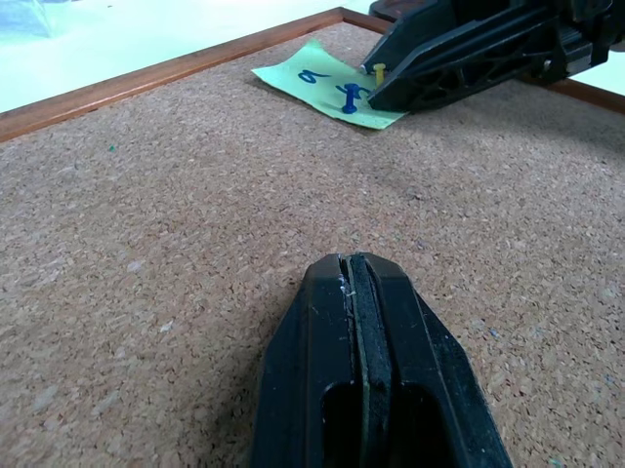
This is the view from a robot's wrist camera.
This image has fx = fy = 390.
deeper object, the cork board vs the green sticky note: green sticky note
